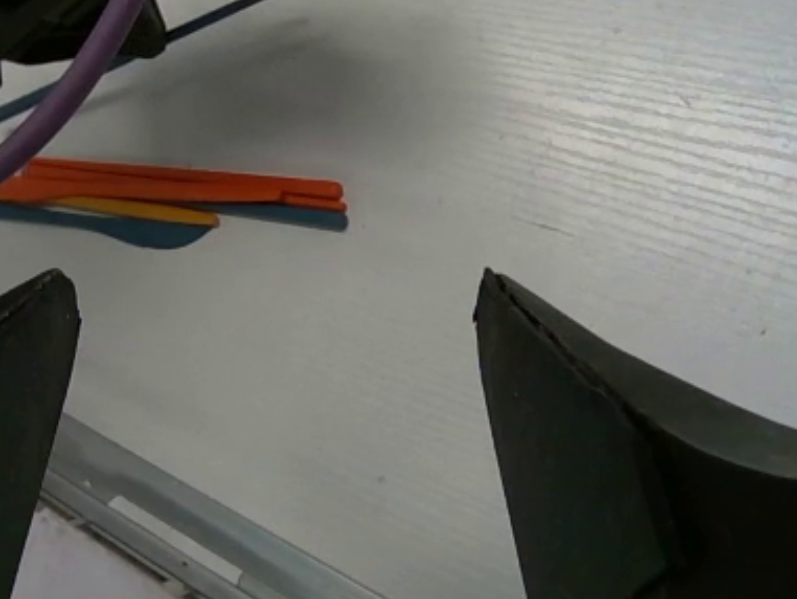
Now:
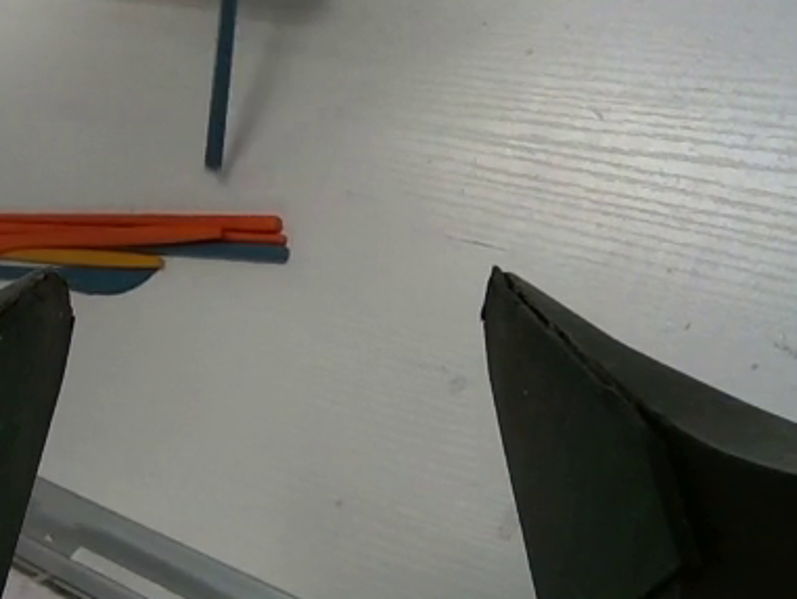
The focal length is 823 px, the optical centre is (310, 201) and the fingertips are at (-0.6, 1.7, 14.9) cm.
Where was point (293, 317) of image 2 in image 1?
[348, 286]
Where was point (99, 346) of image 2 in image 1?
[150, 300]
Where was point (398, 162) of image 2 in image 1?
[467, 136]
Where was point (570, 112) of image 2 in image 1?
[655, 96]
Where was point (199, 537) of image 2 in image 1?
[237, 497]
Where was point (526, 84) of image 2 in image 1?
[610, 64]
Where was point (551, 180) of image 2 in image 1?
[629, 167]
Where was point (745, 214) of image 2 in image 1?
out of view
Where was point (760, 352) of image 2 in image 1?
out of view
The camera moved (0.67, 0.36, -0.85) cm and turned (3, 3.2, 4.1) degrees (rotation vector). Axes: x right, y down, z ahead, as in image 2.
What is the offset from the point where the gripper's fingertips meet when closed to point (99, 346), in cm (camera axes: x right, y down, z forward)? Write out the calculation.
Same point in image 1: (150, 300)
Lens distortion: small, but the point shifts too little to triangulate reliably
Depth by eye: about 38.9 cm
Right of the camera = (x - centre x) * depth / focal length = (99 - 310) * 38.9 / 823 = -10.0 cm
Down from the camera = (y - centre y) * depth / focal length = (346 - 201) * 38.9 / 823 = 6.9 cm
Offset = (right, down, depth) - fingertips = (-10.0, 6.9, 38.9) - (-0.6, 1.7, 14.9) = (-9.4, 5.2, 24.0) cm
Between the fingers? no
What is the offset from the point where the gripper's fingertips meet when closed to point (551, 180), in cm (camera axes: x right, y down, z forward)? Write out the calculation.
Same point in image 1: (629, 167)
Lens distortion: small
With the camera's turn undone = (629, 167) rotated by (-3, -3.2, -4.1) degrees = (575, 190)
Parallax in x = 575 - 551 = 24 px
Pixels from centre = 575 - 310 = 265 px
Depth = (focal length * move right - pixels from centre * move ahead) / parallax = (823 * 0.67 - 265 * (-0.85)) / 24 = (551.41 - (-225.25)) / 24 = 776.66 / 24 = 32.4 cm
Right of the camera = (x - centre x) * depth / focal length = (551 - 310) * 32.4 / 823 = 9.5 cm
Down from the camera = (y - centre y) * depth / focal length = (180 - 201) * 32.4 / 823 = -0.8 cm
Offset = (right, down, depth) - fingertips = (9.5, -0.8, 32.4) - (-0.6, 1.7, 14.9) = (10.1, -2.5, 17.5) cm
Between the fingers? no
